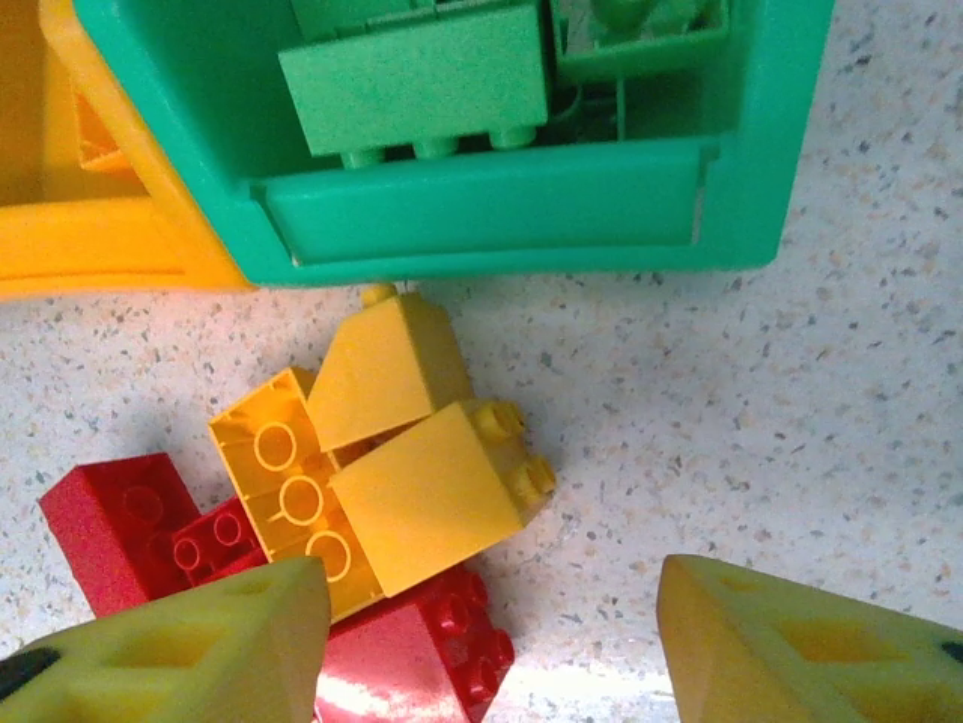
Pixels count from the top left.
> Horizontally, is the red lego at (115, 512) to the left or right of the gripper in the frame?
Left.
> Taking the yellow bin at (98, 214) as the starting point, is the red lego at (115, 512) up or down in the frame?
Down.
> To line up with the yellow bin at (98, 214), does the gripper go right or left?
Left.
